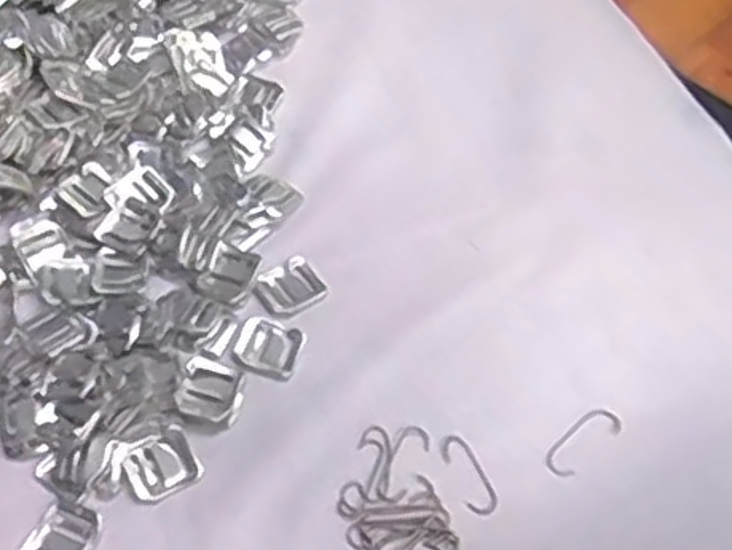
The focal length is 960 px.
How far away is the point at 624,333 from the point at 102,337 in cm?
28.1

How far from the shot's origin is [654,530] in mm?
469

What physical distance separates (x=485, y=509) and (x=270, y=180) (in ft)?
0.772

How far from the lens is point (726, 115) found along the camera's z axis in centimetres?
86.0

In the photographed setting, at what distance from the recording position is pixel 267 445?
0.491m

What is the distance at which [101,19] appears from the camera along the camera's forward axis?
640mm

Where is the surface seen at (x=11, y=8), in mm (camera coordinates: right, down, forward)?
(-229, -172, 613)

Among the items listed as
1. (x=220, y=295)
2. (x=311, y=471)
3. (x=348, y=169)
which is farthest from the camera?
(x=348, y=169)

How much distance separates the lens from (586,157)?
23.35 inches

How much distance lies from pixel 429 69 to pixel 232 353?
9.86 inches

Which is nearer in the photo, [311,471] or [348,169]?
[311,471]

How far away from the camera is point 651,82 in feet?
2.075

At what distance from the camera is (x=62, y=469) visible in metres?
0.474

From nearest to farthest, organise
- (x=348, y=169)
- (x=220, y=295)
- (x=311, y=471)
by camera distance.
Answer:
(x=311, y=471)
(x=220, y=295)
(x=348, y=169)

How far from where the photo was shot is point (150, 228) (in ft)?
1.813

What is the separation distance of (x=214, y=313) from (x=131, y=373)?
0.058 meters

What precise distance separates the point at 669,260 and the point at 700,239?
0.081ft

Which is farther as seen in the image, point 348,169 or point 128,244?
point 348,169

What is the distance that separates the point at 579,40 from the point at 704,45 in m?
0.320

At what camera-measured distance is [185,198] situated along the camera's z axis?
1.853 feet

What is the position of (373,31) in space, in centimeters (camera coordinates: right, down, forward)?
(0.6, -17.0, 66.7)

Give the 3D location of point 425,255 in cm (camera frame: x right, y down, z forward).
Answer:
(3.4, -1.1, 56.1)
